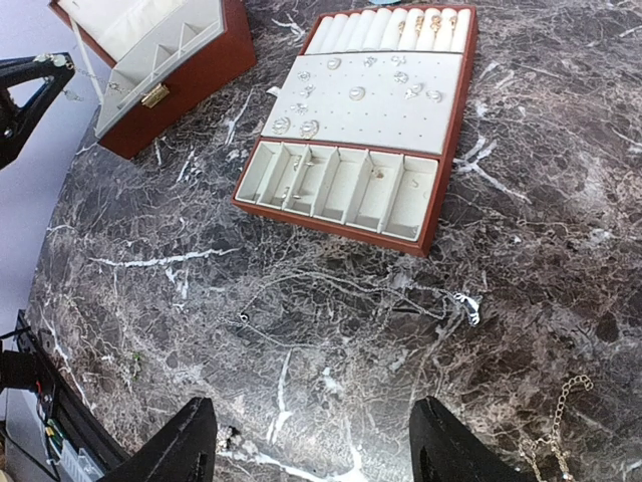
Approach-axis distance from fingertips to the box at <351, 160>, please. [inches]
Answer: 7.1 inches.
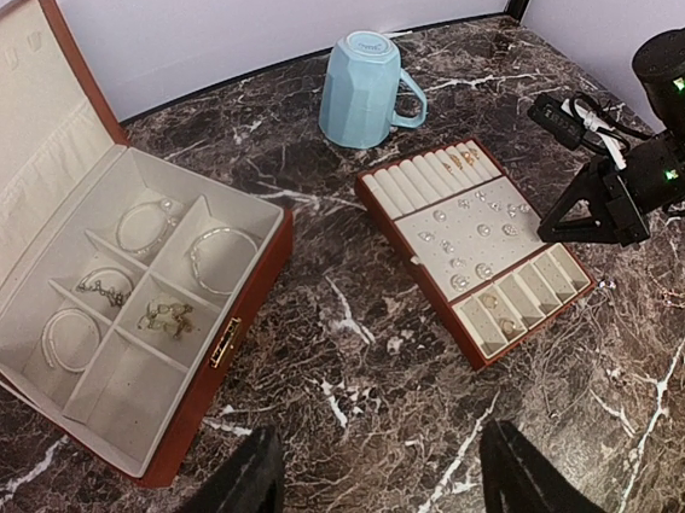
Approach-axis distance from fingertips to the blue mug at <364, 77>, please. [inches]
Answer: 13.4 inches.
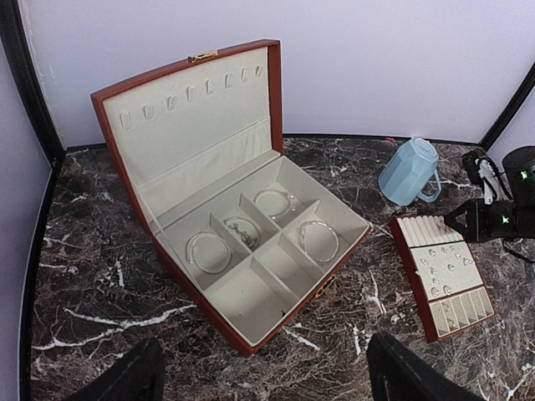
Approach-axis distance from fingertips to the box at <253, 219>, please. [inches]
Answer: 11.9 inches.
